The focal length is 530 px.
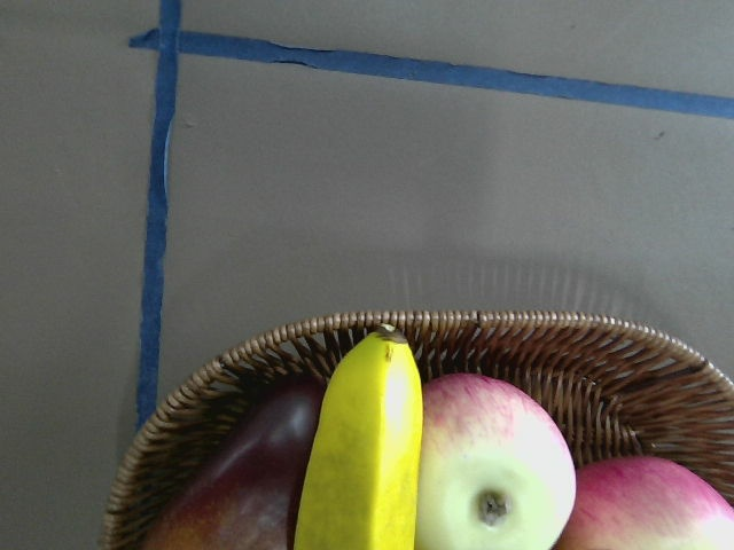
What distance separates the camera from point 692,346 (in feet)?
0.93

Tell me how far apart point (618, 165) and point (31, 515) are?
346 millimetres

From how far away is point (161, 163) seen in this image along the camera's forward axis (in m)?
0.25

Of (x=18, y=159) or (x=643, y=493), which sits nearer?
(x=643, y=493)

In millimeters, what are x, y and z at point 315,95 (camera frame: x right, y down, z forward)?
(-25, -85, 252)

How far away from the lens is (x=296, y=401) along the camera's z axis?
0.22 metres

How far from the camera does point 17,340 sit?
0.26 metres

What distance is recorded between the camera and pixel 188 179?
0.25 m

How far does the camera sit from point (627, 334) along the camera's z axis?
23.1 cm

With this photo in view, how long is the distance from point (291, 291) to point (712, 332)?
0.23 m

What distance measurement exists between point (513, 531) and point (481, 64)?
0.676 ft

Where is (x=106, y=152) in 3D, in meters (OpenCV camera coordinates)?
(-0.123, -0.056, 0.248)

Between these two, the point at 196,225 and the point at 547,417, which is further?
the point at 196,225

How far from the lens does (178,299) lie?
259 mm

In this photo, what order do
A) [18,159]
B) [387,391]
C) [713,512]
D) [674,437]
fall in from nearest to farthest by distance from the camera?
[387,391] → [713,512] → [18,159] → [674,437]

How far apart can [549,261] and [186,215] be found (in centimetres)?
18.2

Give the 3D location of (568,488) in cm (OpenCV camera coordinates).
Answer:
(7.8, 8.4, 20.7)

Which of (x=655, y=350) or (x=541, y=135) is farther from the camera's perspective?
(x=541, y=135)

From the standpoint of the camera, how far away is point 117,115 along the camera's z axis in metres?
0.25

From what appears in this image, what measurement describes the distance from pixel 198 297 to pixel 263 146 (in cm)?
8.0

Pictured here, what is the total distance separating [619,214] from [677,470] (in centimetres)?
12.3

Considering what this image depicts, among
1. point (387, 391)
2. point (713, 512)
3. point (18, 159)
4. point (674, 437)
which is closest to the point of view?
point (387, 391)

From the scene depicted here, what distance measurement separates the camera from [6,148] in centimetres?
24.4
